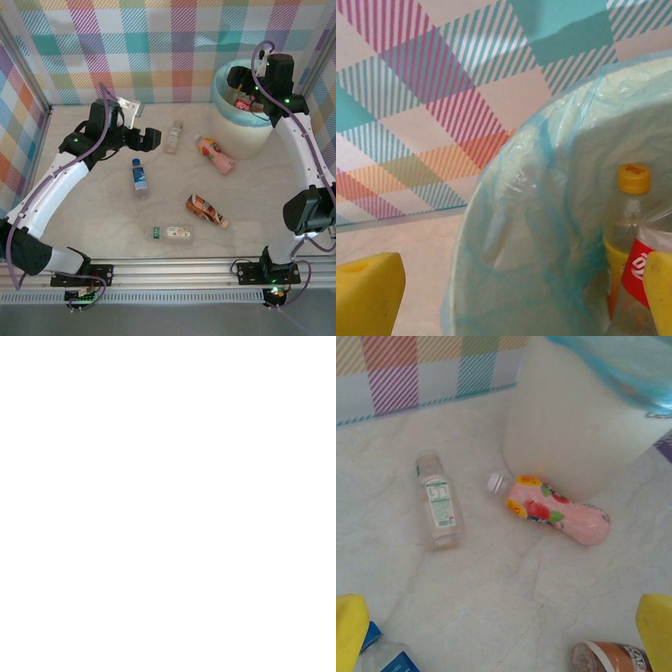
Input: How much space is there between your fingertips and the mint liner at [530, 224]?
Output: 0.136 m
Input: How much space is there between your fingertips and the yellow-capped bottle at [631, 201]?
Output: 0.219 m
